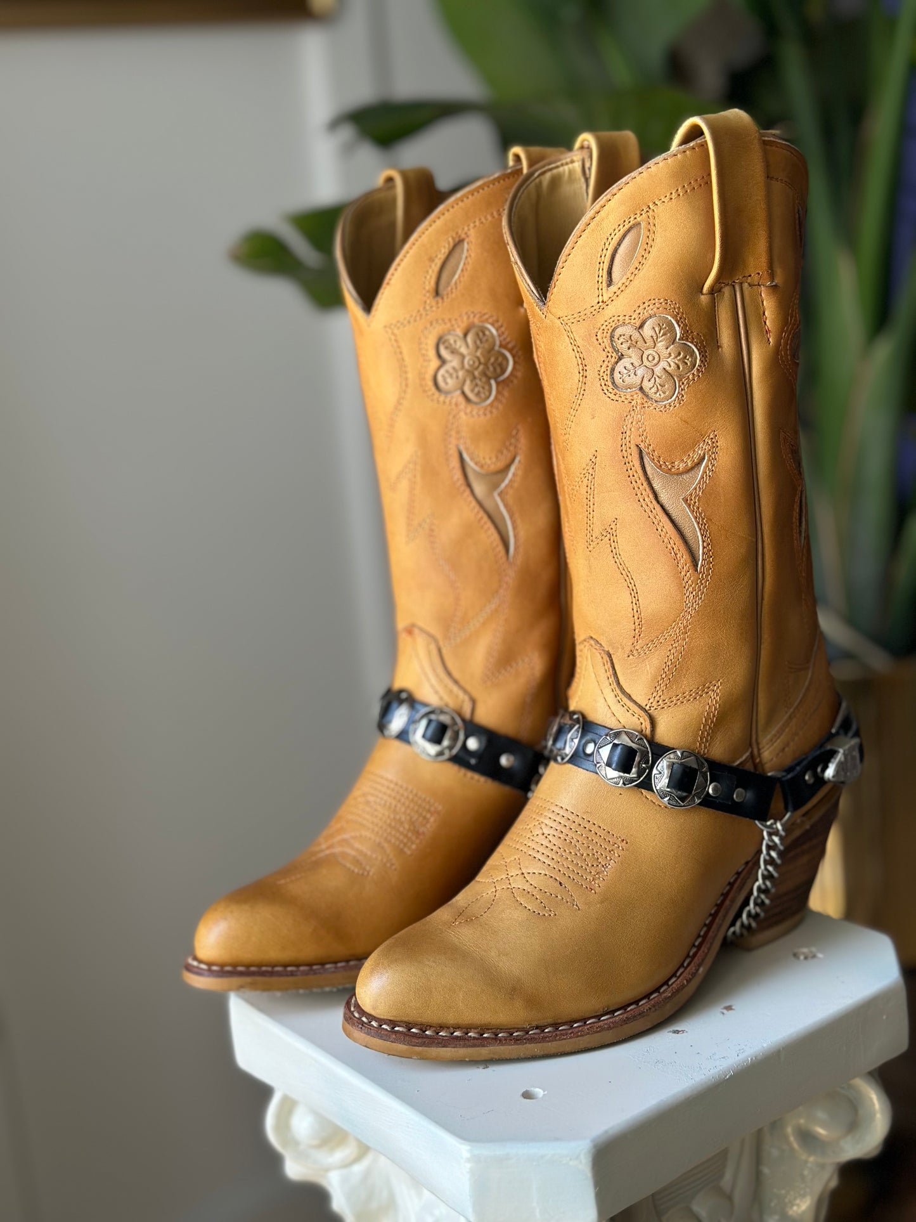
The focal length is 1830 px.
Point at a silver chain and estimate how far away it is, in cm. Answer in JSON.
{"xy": [762, 879], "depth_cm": 79.2}
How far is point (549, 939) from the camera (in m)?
0.739
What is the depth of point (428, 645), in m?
0.851
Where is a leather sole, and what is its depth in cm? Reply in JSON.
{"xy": [636, 1011], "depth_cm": 74.5}
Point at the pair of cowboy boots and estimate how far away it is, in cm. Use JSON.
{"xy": [625, 602], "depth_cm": 77.1}
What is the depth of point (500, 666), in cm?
84.1
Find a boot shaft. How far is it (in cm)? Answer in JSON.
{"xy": [683, 439], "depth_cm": 74.6}
